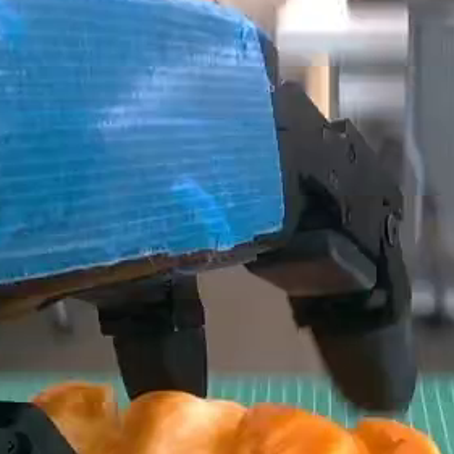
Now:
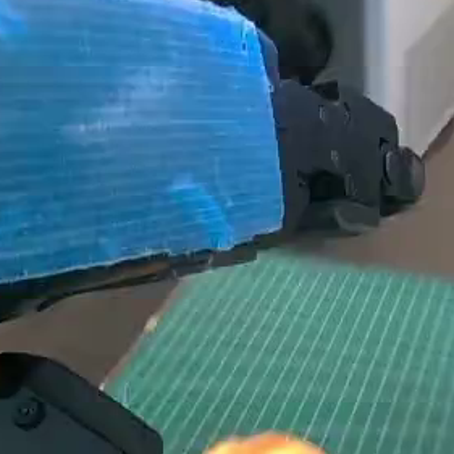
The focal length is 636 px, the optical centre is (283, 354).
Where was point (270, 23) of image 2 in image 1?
out of view
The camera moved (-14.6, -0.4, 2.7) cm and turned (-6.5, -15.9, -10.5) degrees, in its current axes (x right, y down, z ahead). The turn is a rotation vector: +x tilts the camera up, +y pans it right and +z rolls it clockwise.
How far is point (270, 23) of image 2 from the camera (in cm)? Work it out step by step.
Same point in image 1: out of view, so can't triangulate
Depth ≈ 103.1 cm
